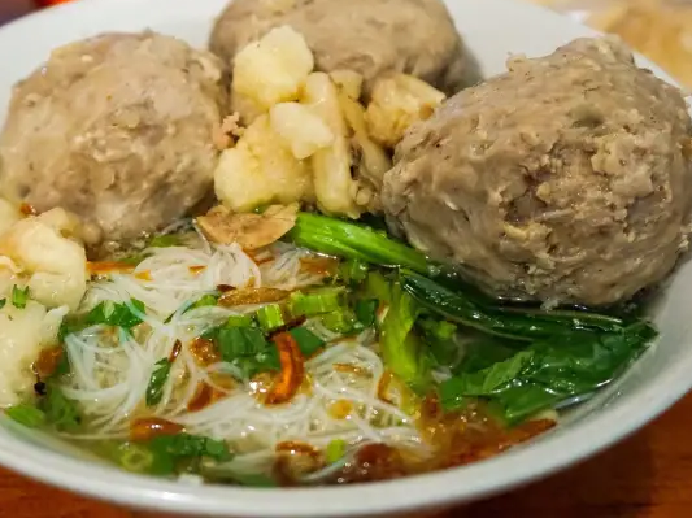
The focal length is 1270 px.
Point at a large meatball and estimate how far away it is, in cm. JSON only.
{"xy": [555, 177], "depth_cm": 25.4}
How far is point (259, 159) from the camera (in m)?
0.295
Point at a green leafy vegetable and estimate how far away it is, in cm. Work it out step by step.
Pixel: (505, 318)
Edge pixels: (404, 287), (622, 329)
Size in pixels = √((622 - 404)² + (329 - 287)²) = 222 px
Actual size ≈ 4.9 cm
Distance = focal length · actual size / size in pixels = 1270 · 4.9 / 222 = 28.0 cm
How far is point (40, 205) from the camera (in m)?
0.300
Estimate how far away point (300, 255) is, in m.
0.301
